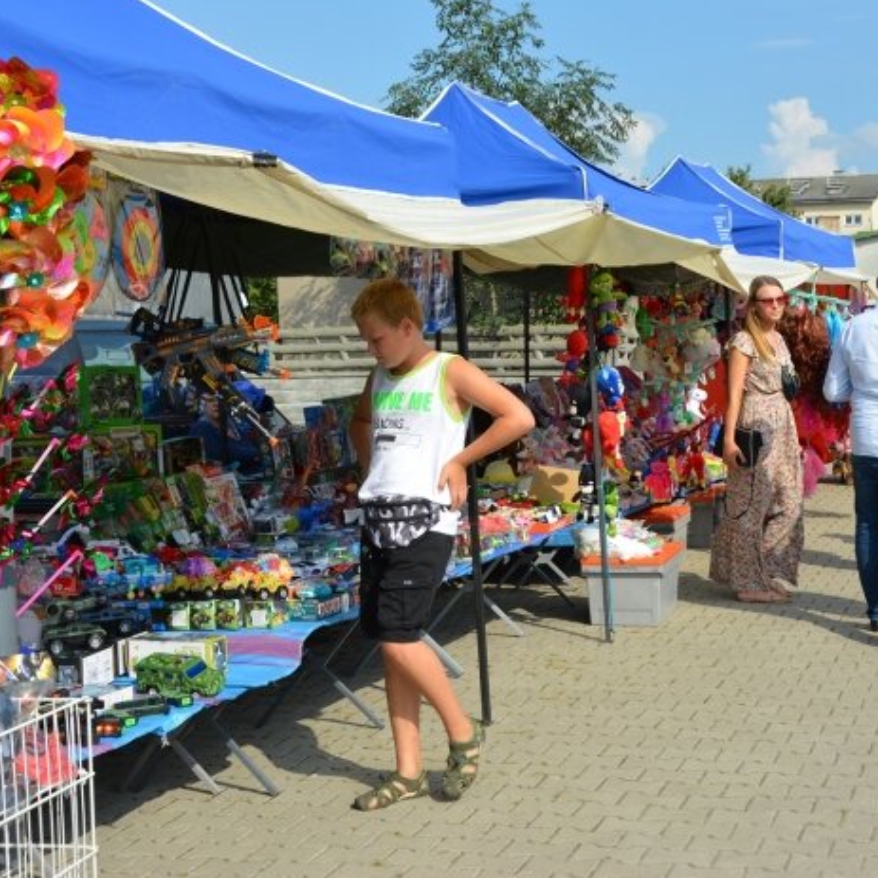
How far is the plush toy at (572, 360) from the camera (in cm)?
884.4
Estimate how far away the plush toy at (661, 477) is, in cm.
903.1
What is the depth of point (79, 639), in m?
4.488
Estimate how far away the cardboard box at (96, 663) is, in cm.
438.9
